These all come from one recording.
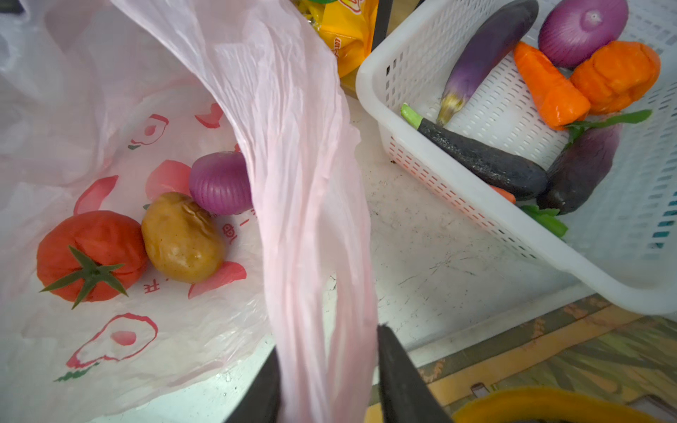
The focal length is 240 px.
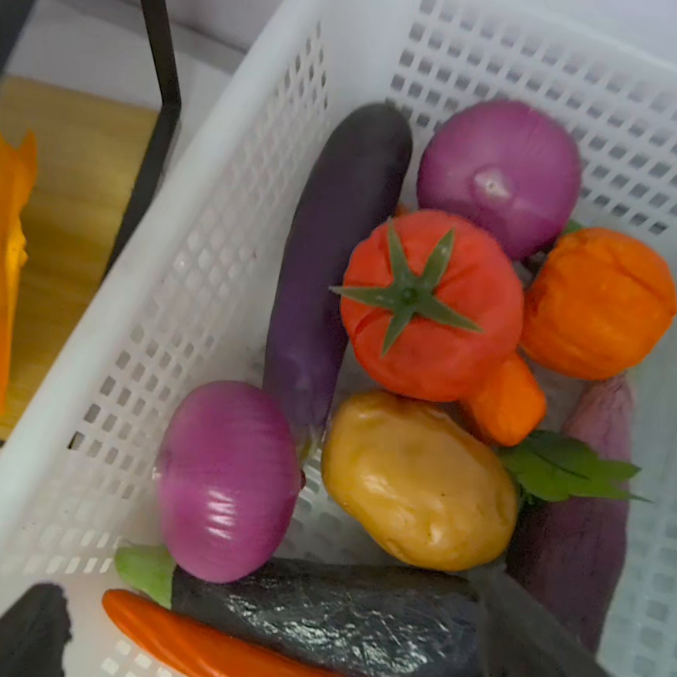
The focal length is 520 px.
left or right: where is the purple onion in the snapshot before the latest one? left
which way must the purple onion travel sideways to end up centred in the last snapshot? right
